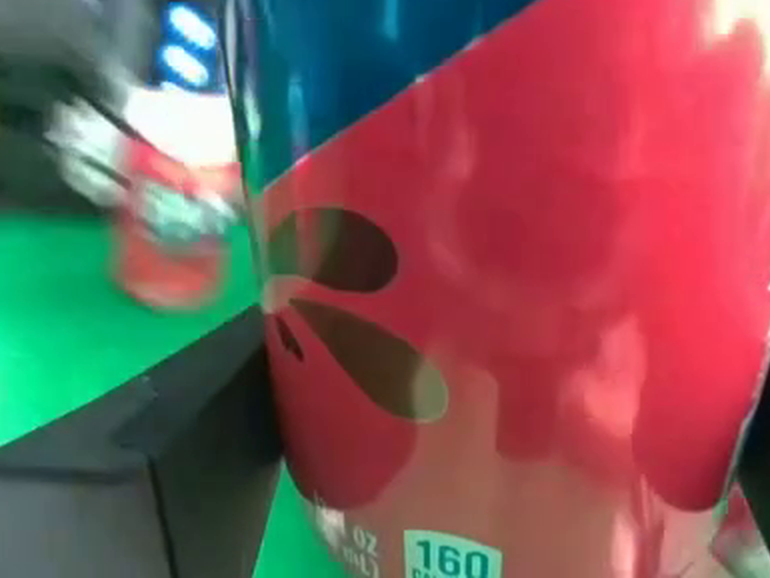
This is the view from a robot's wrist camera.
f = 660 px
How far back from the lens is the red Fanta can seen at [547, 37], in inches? 2.0
